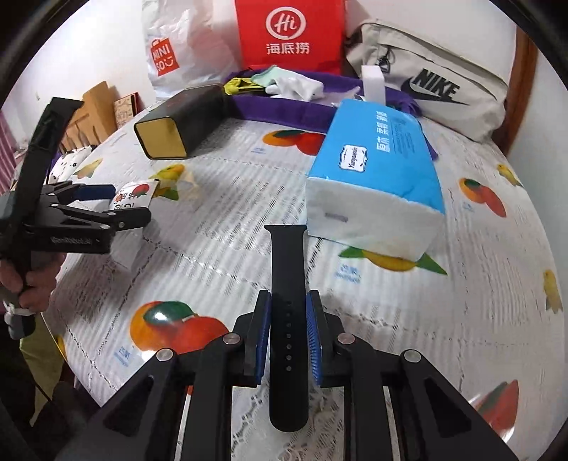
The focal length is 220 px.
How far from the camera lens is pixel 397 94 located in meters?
0.30

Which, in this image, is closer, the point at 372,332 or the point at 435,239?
the point at 372,332

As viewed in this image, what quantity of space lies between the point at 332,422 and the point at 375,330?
0.204 feet

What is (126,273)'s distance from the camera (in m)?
0.14

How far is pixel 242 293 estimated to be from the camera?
5.36 inches

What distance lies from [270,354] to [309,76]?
478mm

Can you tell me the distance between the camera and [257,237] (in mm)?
161

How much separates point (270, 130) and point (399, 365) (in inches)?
11.05

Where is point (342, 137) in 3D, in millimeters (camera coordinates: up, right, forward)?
(73, 38, 138)

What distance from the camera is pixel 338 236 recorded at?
6.02 inches

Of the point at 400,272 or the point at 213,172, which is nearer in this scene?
the point at 400,272

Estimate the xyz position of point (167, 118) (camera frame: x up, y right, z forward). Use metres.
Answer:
(0.136, -0.135, 0.187)

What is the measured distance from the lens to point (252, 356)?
0.07m

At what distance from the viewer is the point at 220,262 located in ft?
0.49

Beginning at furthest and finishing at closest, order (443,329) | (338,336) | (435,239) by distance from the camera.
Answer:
(435,239)
(443,329)
(338,336)

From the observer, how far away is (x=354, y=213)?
0.13m

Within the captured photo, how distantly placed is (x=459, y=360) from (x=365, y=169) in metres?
0.14

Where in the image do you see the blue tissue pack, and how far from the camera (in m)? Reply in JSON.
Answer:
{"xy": [376, 177], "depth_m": 0.114}

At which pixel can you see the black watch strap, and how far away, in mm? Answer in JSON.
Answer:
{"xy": [288, 319], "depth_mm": 118}
